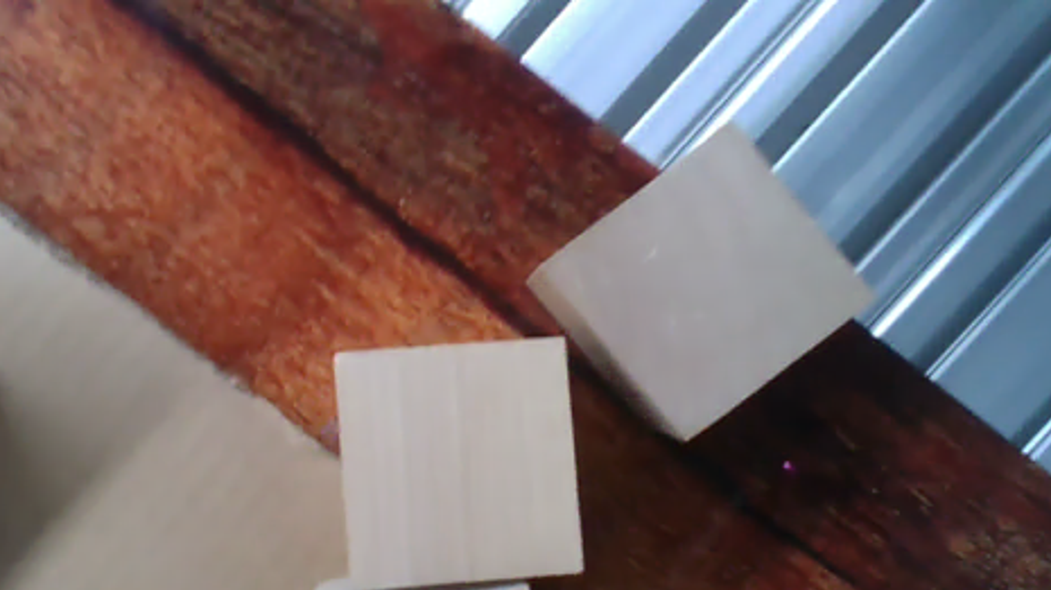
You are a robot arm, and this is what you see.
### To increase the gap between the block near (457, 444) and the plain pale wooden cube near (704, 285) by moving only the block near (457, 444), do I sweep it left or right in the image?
Left.

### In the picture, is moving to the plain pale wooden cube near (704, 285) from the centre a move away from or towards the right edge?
Towards.

